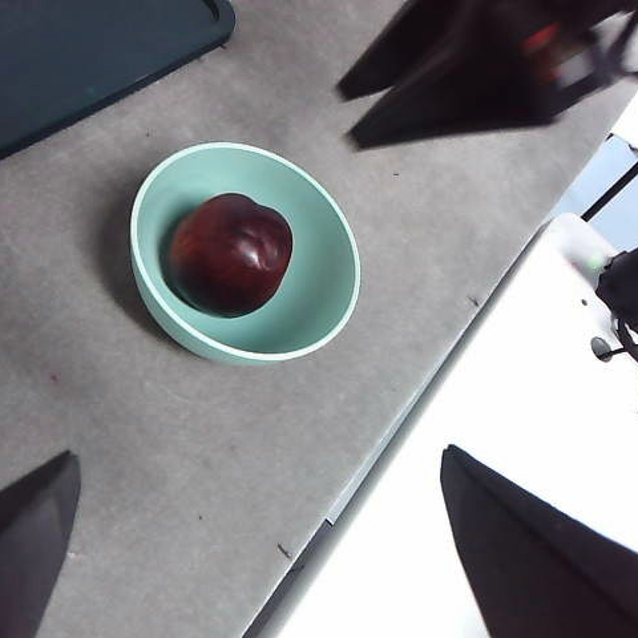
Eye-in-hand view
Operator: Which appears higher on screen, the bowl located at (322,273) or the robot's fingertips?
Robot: In the image, the bowl located at (322,273) appears higher than the robot's fingertips.
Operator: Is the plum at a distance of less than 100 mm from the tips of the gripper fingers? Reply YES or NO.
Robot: NO.
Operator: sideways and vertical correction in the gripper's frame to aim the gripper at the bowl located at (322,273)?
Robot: The in-plane displacement from the gripper axis to the bowl located at (322,273) amounts to 32 mm right and 22 mm down.
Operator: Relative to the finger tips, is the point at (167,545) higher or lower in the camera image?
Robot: In the camera image, the point at (167,545) appears lower than the finger tips.
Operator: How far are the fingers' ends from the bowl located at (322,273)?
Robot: I estimate 221 mm.
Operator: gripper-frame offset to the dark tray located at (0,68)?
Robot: 147 mm left, 84 mm up and 261 mm forward from the fingertips.
